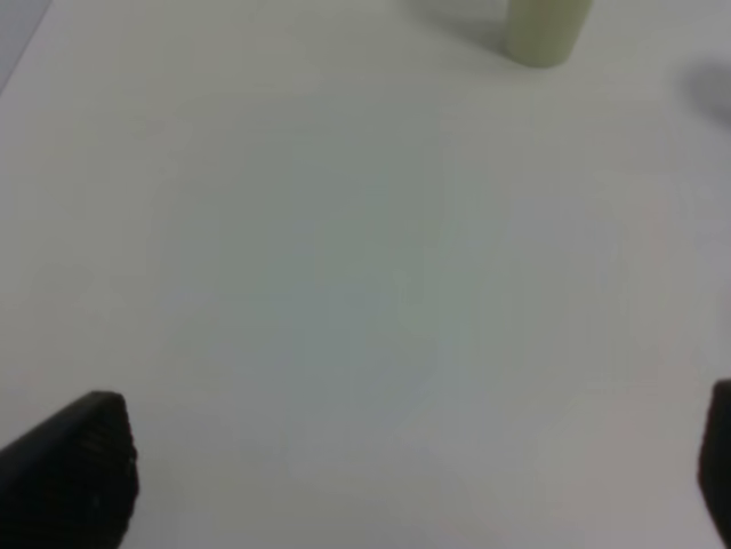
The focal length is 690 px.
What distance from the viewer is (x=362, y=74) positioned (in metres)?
0.477

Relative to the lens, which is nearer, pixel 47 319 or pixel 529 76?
pixel 47 319

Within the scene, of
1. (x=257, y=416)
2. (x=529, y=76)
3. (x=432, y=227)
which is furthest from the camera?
(x=529, y=76)

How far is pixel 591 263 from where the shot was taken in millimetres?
373

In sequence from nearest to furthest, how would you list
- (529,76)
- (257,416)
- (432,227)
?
(257,416), (432,227), (529,76)

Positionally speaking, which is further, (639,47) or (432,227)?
(639,47)

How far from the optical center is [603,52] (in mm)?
500

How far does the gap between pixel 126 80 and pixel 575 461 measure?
0.364m

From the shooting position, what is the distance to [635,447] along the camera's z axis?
1.005 ft

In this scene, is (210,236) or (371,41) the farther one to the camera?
(371,41)

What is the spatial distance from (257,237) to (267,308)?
0.160 ft

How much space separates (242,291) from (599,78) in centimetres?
29.2

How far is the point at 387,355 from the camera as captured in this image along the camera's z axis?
0.333 meters

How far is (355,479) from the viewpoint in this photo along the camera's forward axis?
294 mm

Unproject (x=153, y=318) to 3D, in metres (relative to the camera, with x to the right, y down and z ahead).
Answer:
(-0.104, 0.024, 0.344)

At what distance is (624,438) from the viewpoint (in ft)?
1.013

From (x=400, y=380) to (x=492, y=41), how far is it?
0.292m

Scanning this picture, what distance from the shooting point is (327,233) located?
382mm

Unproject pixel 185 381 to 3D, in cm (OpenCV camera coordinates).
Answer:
(-8.2, 5.1, 32.2)

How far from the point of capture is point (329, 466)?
0.976 ft

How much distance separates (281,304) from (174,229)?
0.080m

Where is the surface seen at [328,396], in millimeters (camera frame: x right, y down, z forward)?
(-16, 58, 318)

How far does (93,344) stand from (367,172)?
181mm
